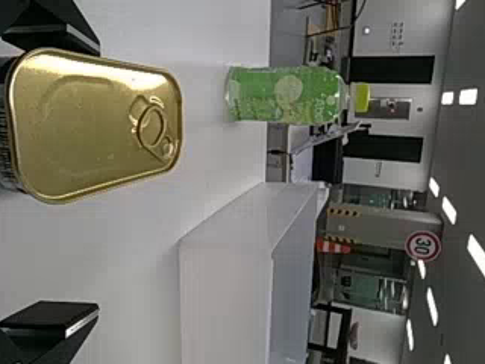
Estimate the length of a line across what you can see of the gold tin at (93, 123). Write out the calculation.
True span ≈ 5.7 cm
Endpoints: (91, 57), (97, 192)
Apparent span = √((97 - 91)² + (192 - 57)²) = 135 px
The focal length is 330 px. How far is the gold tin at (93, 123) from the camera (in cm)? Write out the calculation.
Distance = focal length × true span / apparent span = 330 × 5.7 / 135 = 13.9 cm
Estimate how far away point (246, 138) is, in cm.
44.3
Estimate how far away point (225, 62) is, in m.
0.36
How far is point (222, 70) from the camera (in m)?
0.35
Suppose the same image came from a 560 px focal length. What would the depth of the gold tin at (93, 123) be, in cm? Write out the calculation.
Distance = focal length × true span / apparent span = 560 × 5.7 / 135 = 23.6 cm
